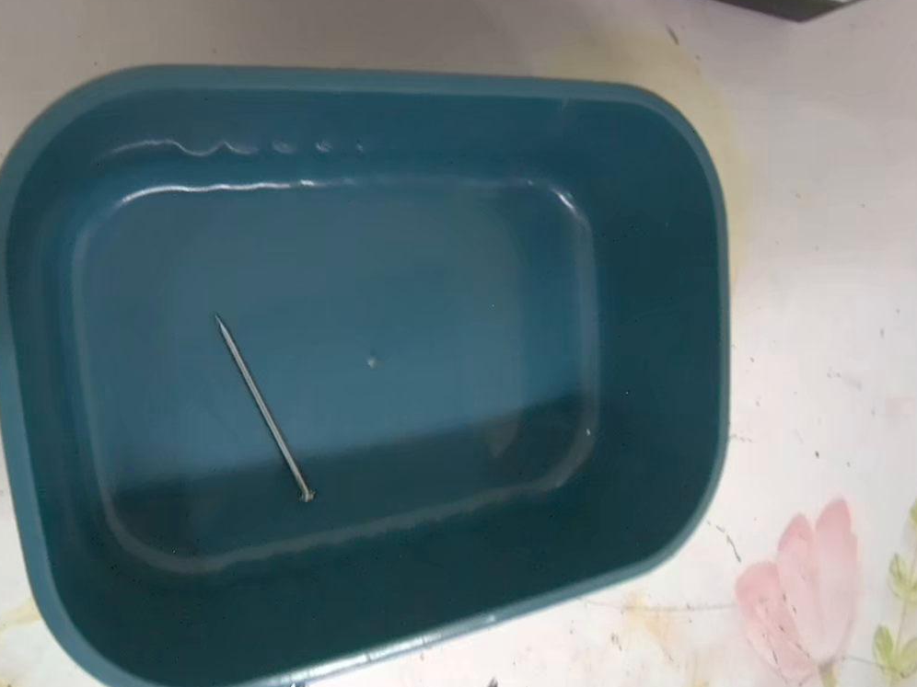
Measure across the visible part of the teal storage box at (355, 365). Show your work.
Real span ≈ 16.3 cm
Edge pixels: (351, 72), (361, 662)
Span in the image = √((361 − 351)² + (662 − 72)²) = 590 px
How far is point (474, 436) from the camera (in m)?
0.27
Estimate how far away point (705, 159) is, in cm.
22.9
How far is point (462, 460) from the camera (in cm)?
27.1
